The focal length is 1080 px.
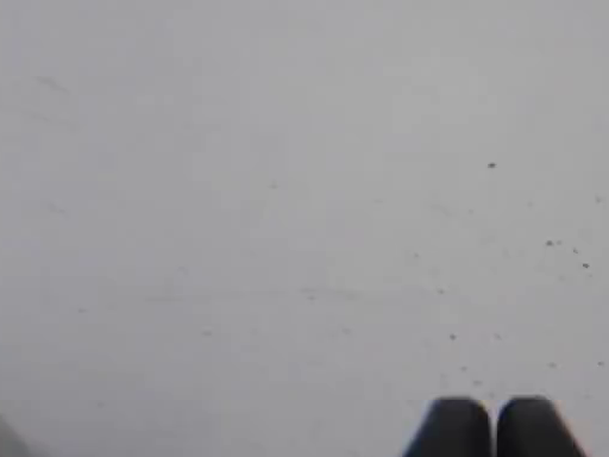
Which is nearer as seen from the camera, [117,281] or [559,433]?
[559,433]

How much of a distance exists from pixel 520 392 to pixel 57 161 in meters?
0.119

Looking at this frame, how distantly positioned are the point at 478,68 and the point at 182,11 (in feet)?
0.249

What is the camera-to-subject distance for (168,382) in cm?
23.8

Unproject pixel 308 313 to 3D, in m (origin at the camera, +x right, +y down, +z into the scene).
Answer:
(0.001, 0.019, 0.244)

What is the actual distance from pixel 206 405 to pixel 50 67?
0.094m

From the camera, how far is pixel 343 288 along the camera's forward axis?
0.805 feet

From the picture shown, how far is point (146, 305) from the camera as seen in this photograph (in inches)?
9.67

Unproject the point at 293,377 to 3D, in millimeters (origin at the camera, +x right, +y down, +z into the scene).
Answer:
(-2, 32, 238)

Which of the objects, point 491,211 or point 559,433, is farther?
point 491,211

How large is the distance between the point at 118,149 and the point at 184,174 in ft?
0.055

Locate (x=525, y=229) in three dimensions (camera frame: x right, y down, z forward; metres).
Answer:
(0.052, 0.000, 0.249)

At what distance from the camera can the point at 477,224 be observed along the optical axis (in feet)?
0.821

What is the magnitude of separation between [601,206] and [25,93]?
0.139m

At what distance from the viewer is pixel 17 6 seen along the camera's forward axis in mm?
281

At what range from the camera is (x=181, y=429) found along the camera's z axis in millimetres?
234

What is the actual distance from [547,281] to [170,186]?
90 millimetres

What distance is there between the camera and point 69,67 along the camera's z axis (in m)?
0.273

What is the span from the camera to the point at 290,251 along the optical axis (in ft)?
0.821

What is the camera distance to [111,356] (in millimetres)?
241

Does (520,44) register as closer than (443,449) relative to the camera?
No
